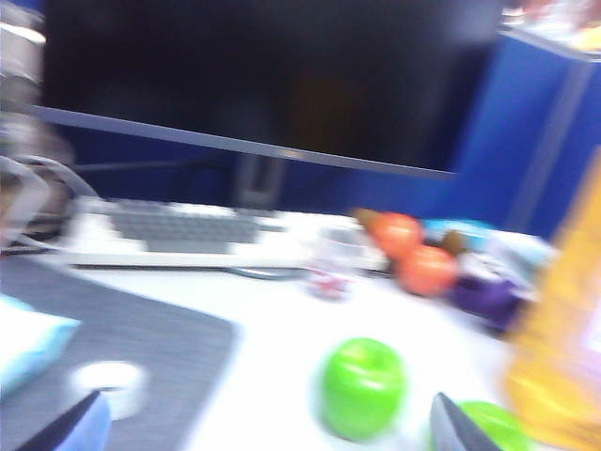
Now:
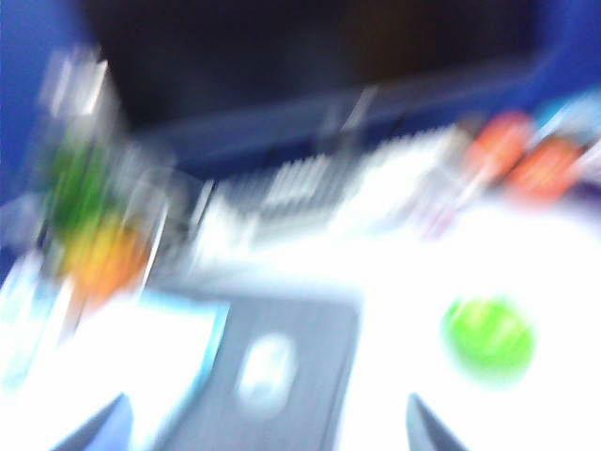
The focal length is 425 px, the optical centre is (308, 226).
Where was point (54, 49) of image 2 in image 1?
out of view
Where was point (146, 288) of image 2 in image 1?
out of view
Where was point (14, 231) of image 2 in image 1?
out of view
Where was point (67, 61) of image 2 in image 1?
out of view
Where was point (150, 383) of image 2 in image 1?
out of view
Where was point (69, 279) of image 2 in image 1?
out of view
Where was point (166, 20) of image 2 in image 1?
out of view
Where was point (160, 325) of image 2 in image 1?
out of view
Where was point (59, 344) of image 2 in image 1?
out of view
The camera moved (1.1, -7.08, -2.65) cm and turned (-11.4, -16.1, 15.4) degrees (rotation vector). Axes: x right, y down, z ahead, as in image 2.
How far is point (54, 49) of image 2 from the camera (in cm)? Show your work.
In image 1: out of view, so can't triangulate
Estimated depth ≈ 49.6 cm
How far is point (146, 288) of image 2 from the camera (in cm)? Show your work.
In image 1: out of view, so can't triangulate
Estimated depth ≈ 53.2 cm
